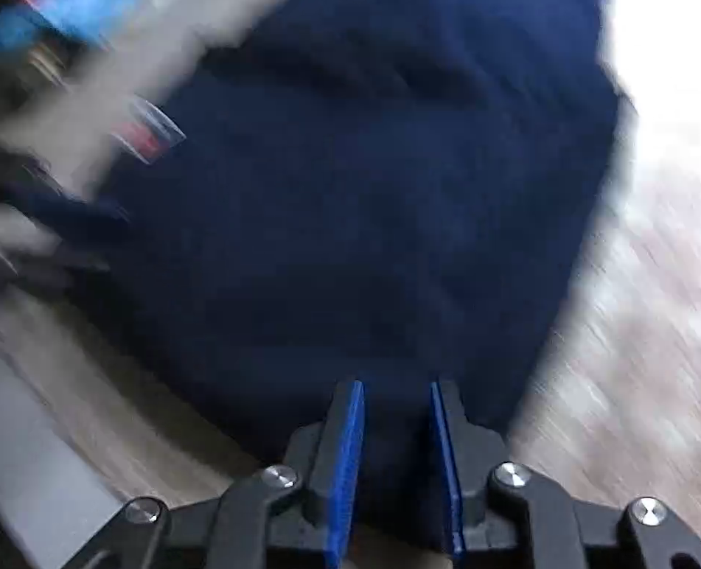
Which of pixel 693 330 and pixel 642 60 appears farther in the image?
pixel 642 60

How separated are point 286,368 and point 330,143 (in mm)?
97

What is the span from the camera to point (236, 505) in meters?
0.067

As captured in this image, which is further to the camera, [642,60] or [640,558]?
[642,60]

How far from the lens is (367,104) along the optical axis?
0.191 meters

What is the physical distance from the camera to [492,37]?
194 mm

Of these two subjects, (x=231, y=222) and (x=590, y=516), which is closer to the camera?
(x=590, y=516)

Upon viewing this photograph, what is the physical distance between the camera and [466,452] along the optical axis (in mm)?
81

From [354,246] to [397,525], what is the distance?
8.9cm

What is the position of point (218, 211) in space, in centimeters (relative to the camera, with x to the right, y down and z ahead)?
(-5.3, -2.9, 17.5)

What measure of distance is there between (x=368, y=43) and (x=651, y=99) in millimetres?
144

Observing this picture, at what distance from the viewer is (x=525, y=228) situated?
0.144m

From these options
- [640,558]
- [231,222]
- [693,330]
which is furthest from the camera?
[231,222]

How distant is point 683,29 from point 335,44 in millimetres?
216

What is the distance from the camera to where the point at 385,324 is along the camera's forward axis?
138mm

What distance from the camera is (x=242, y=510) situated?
2.58 inches

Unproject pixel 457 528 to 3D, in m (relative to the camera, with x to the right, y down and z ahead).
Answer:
(0.017, 0.040, 0.065)

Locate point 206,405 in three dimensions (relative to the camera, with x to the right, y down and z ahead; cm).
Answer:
(-4.8, 4.0, 14.2)

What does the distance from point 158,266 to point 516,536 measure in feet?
0.504

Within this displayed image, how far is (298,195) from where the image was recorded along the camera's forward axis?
17.1 centimetres

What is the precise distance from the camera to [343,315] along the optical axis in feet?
0.468

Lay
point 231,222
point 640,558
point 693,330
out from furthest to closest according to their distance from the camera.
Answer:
point 231,222 → point 693,330 → point 640,558

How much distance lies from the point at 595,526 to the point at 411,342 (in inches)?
3.17
